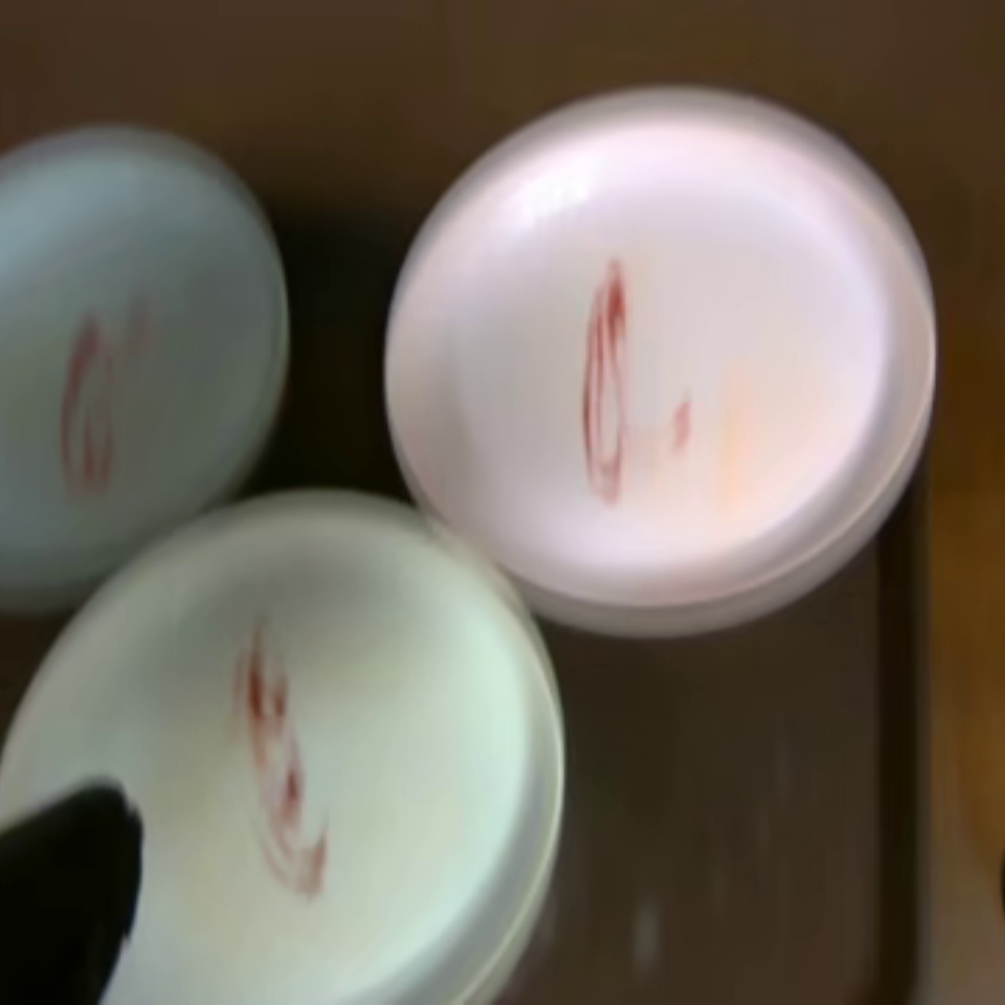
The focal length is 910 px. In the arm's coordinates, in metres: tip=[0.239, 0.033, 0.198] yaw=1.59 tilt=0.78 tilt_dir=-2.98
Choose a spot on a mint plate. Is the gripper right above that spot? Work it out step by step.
Mint plate: at (73, 353)
Going straight down, the gripper lands at: (665, 825)
Offset right in the picture ≈ -0.245 m
Offset up in the picture ≈ 0.189 m
Picture right, in the arm's axes = (cos(yaw), sin(yaw)) = (cos(1.59), sin(1.59)) = (-0.019, 1.000)
Picture up, in the arm's axes = (-sin(yaw), cos(yaw)) = (-1.000, -0.019)
Move = offset right * picture right + offset up * picture up = -0.245 * (-0.019, 1.000) + 0.189 * (-1.000, -0.019) = (-0.184, -0.249) m
Target = tip + move = (0.239, 0.033) + (-0.184, -0.249) = (0.055, -0.216) m
Length of the move = sqrt((-0.184)^2 + (-0.249)^2) = 0.310 m
Lined up (within 0.02 m)? 0.310 >= 0.02, so no
